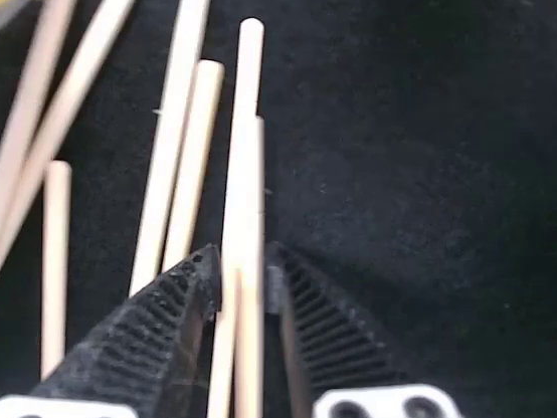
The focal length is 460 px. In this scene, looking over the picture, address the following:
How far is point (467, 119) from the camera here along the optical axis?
0.118 m

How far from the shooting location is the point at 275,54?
115mm

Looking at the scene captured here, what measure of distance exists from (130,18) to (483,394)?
0.454 feet

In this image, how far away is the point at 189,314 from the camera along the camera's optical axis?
0.341ft

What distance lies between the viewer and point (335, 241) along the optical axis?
0.123m

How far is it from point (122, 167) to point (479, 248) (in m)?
0.097

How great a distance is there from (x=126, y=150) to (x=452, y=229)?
0.089 metres

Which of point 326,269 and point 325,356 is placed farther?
point 326,269

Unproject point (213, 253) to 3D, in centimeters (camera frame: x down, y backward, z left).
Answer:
(1.2, -12.0, 1.7)

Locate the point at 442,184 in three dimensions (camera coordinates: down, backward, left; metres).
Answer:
(-0.006, -0.121, -0.043)

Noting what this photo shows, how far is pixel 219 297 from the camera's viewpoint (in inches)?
4.76

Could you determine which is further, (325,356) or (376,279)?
(376,279)

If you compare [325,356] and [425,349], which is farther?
[425,349]

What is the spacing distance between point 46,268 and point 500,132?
0.408ft

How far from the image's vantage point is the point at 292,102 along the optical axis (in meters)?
0.117

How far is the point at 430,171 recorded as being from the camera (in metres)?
0.120

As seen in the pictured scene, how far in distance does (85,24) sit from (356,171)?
0.260ft

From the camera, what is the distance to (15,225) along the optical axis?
0.394 feet

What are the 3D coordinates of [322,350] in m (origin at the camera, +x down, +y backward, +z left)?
(0.028, -0.093, -0.009)

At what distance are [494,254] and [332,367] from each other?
61 millimetres

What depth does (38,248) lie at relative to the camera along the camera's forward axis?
0.404 feet
